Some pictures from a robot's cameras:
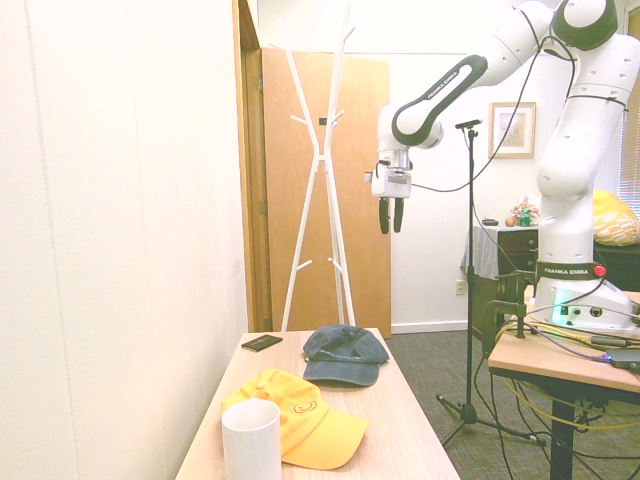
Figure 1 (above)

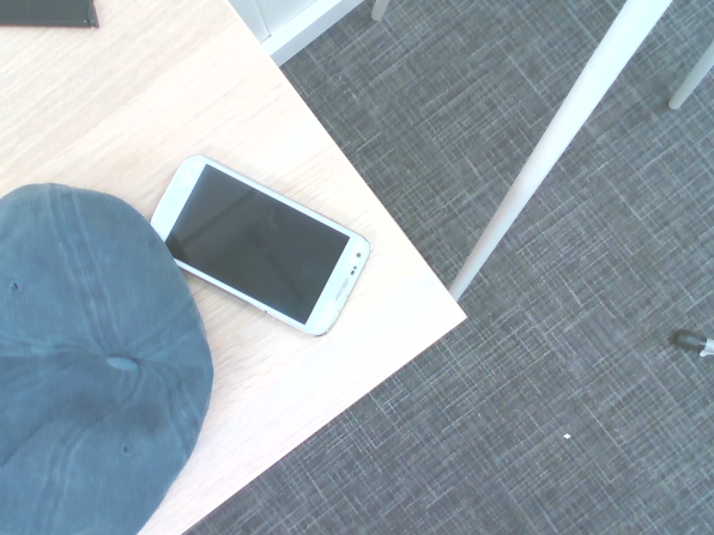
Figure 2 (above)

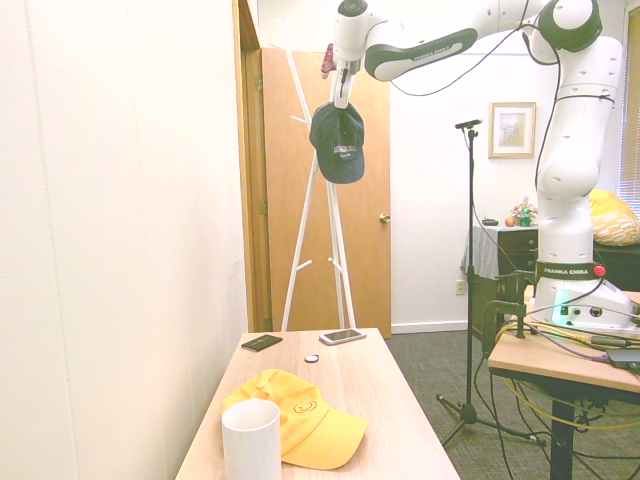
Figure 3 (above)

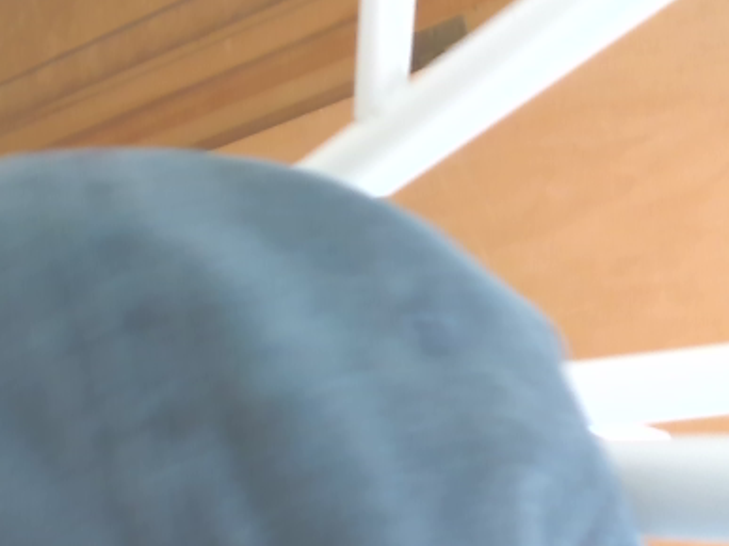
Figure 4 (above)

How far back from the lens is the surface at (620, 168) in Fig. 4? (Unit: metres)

1.31 metres

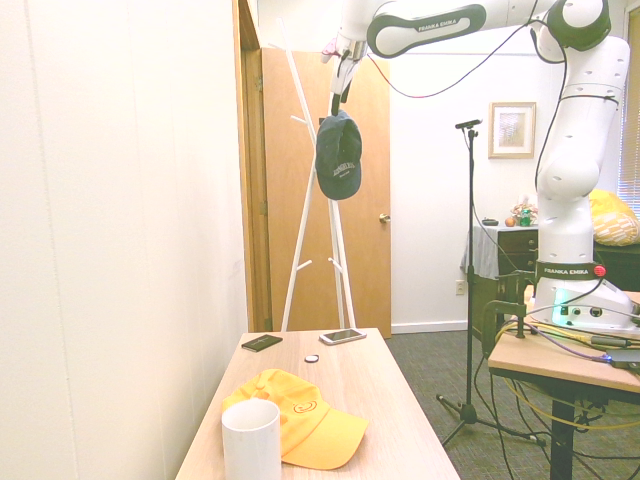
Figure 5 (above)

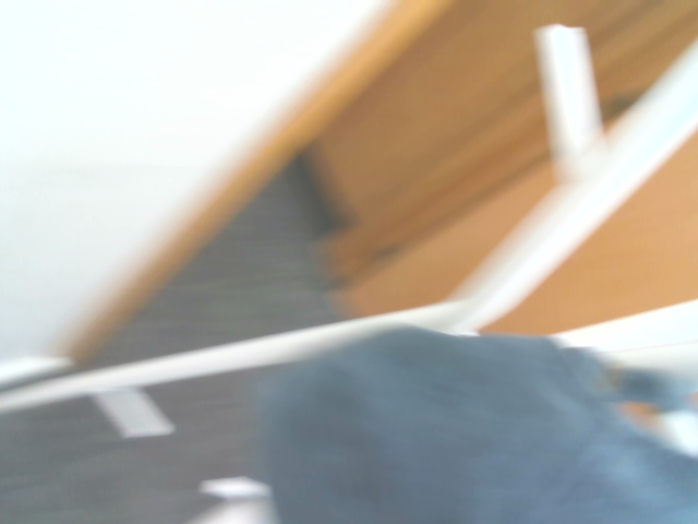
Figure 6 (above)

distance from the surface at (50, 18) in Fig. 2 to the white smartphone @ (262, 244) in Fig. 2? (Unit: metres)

0.19 metres

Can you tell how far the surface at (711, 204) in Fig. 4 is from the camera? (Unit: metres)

1.31 metres

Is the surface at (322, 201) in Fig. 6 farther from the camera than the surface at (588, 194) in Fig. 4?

Yes

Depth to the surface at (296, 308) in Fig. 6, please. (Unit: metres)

1.31 metres

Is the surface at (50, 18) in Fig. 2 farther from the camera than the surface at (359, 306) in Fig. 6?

No

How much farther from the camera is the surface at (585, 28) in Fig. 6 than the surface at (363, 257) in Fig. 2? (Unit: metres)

0.81 metres

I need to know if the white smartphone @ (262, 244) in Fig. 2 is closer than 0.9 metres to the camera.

Yes

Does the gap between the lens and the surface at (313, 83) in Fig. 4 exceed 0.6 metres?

Yes

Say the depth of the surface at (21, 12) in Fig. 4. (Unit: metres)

1.40 metres

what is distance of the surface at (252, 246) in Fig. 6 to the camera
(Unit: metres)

1.30 metres

